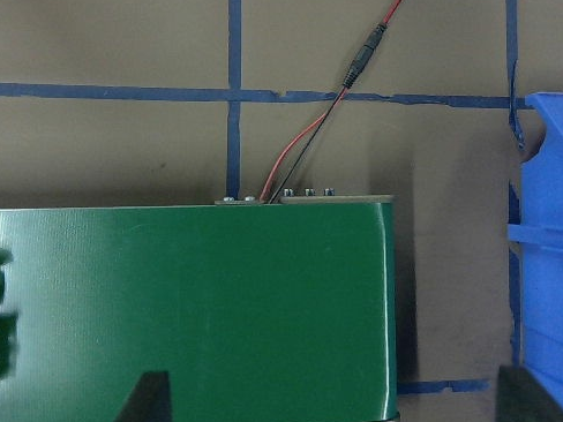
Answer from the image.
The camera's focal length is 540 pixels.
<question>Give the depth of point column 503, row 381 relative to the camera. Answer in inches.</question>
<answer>5.5 inches</answer>
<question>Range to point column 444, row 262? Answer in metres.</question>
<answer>0.448 metres</answer>
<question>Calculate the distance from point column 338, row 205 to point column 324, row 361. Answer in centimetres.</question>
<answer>10.6 centimetres</answer>
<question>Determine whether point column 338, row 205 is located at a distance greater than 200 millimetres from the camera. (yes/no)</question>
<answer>yes</answer>
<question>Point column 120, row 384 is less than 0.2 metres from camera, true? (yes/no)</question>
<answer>no</answer>
